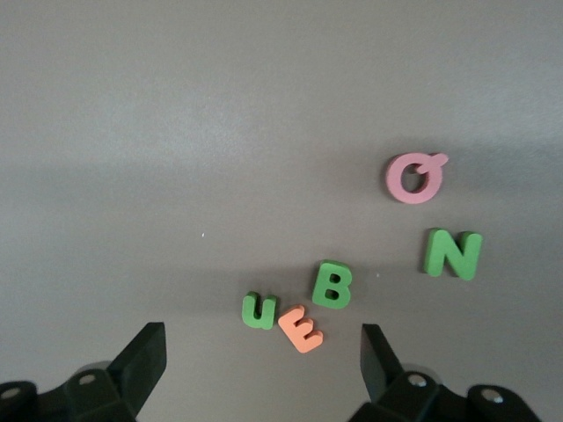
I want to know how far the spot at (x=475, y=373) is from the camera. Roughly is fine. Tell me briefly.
I'd say 238 mm.
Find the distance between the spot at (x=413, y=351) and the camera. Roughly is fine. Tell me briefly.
That's 242 mm.
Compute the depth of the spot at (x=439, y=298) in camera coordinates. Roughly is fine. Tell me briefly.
About 232 mm from the camera.
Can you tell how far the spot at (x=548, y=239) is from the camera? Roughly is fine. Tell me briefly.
Maybe 216 mm.
